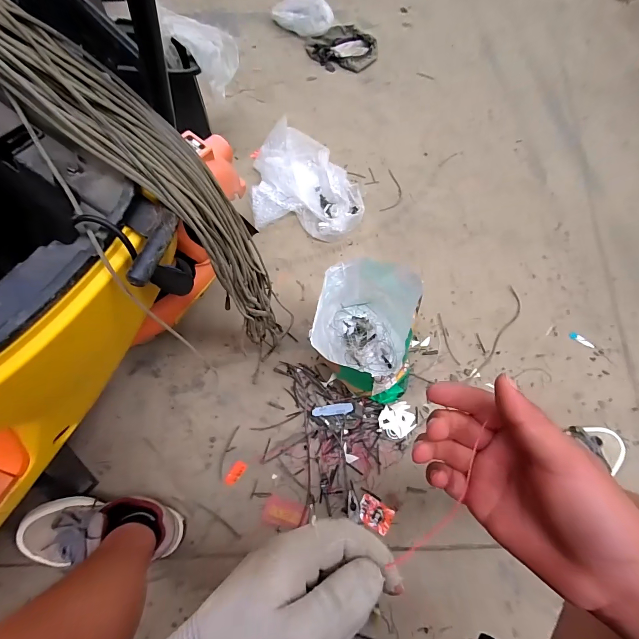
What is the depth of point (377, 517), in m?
0.688
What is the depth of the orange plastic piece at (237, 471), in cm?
70.9
